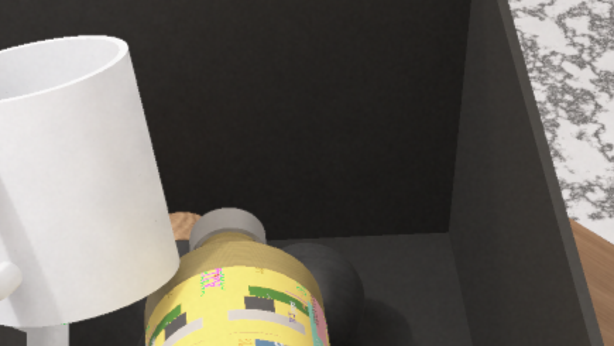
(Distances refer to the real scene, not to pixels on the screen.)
<question>Estimate the distance that separates pixel x=517, y=123 and pixel x=428, y=277. Use a full sentence.</question>
<answer>The distance separating pixel x=517, y=123 and pixel x=428, y=277 is roughly 16.9 cm.</answer>
<question>What's the distance from my viewpoint to pixel x=216, y=28? Use a full sentence.</question>
<answer>Pixel x=216, y=28 sits 82.6 cm from the camera.</answer>
<question>Distance of pixel x=281, y=263 from the lens? Use a full sentence.</question>
<answer>Measured from the camera, pixel x=281, y=263 is 72.1 cm away.</answer>
<question>If I drew a straight line from pixel x=216, y=28 to pixel x=281, y=263, how long would it be? Use a full sentence.</question>
<answer>From pixel x=216, y=28 to pixel x=281, y=263 it is 14.3 cm.</answer>
